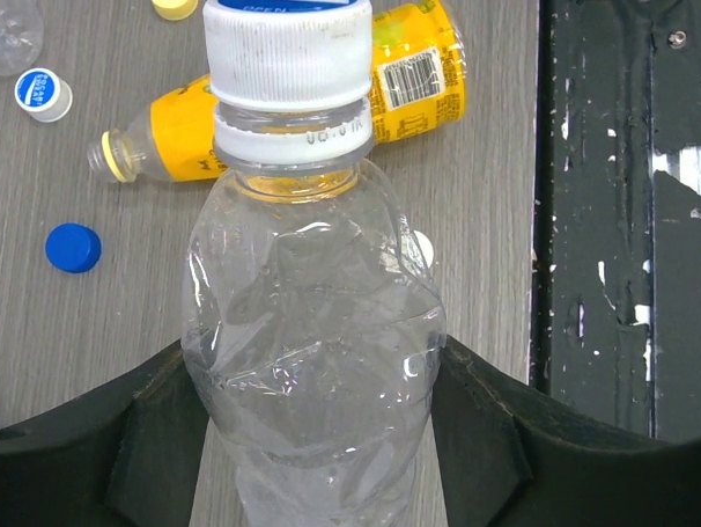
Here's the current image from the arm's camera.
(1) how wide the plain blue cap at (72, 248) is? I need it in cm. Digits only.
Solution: 3.1
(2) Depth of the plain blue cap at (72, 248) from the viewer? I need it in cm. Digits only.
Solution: 30.1
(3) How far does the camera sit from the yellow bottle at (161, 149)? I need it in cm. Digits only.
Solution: 27.2
